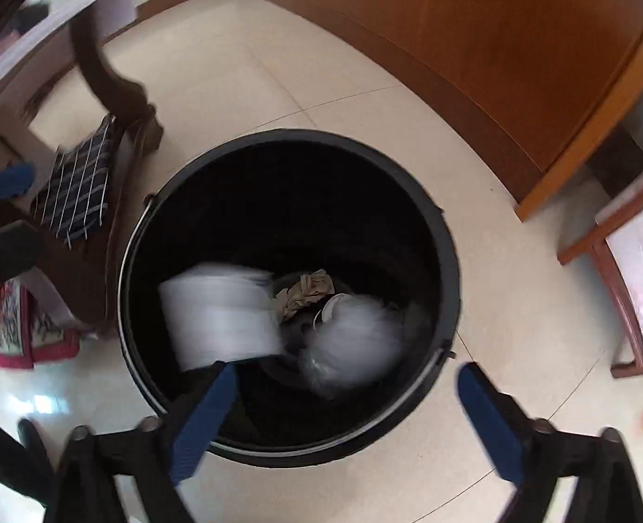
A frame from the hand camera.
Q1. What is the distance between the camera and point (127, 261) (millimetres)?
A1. ~183 millimetres

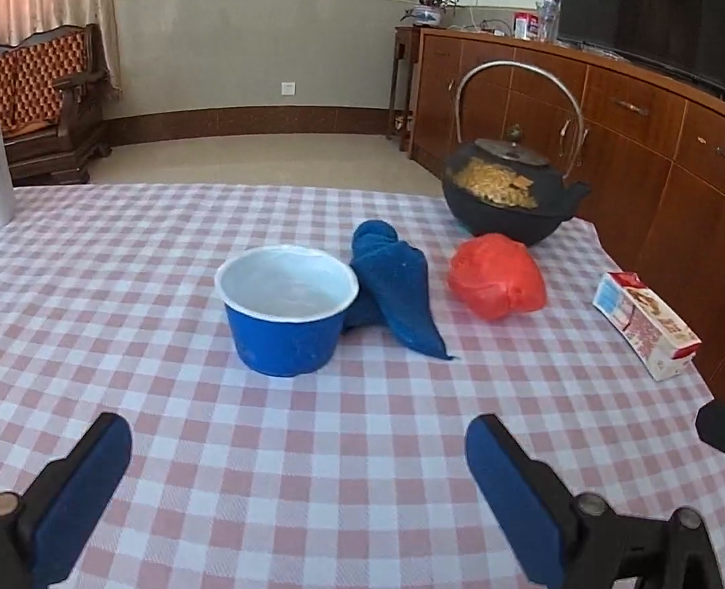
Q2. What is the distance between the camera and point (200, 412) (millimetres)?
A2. ~212 millimetres

